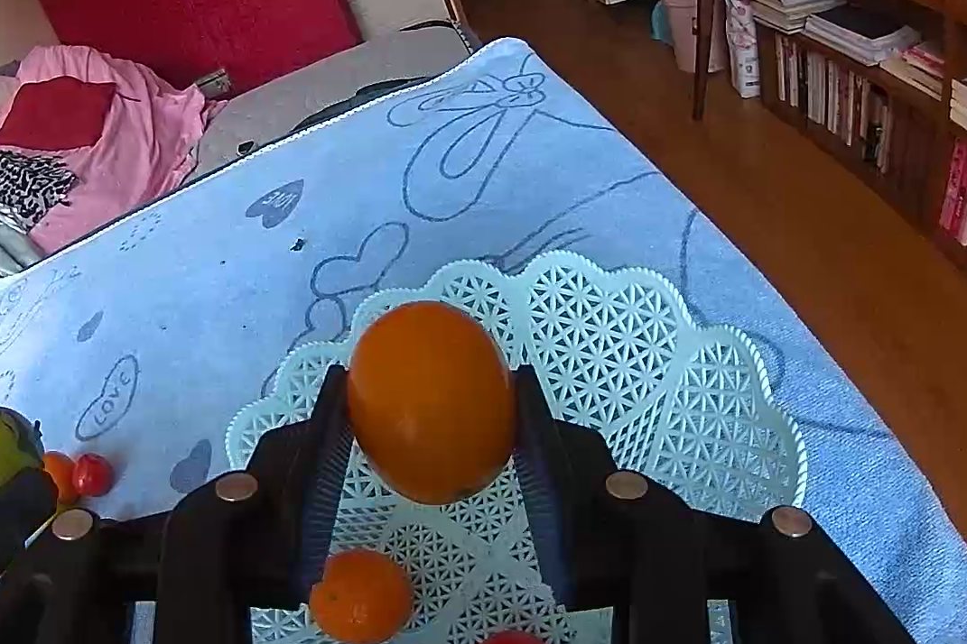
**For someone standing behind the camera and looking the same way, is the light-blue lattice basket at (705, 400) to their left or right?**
right

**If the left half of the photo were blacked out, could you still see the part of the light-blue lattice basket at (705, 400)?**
yes

